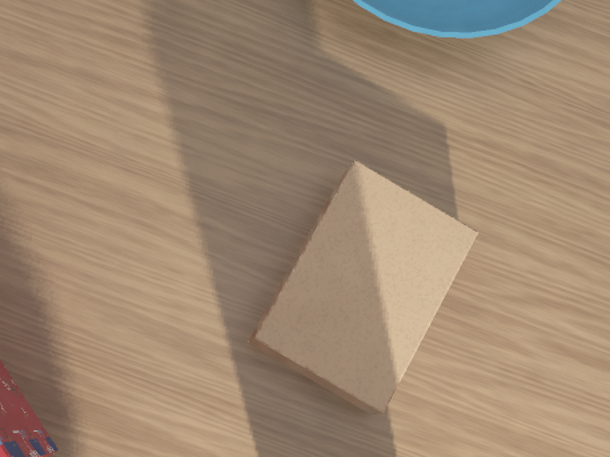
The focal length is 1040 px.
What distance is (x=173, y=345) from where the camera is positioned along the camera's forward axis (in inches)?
20.86

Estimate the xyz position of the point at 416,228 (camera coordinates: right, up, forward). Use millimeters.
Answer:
(57, 0, 533)

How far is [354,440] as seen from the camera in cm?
53.6

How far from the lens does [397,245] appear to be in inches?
20.86

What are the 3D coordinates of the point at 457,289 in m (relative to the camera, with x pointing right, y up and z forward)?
(0.082, -0.033, 0.561)

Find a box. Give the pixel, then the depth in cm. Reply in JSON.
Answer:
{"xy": [364, 288], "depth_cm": 52.3}

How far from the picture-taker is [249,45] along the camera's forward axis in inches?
22.33

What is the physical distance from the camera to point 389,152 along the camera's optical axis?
0.569 metres

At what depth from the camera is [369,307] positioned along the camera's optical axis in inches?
20.52

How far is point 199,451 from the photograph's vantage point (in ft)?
1.713

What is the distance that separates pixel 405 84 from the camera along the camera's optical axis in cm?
57.8
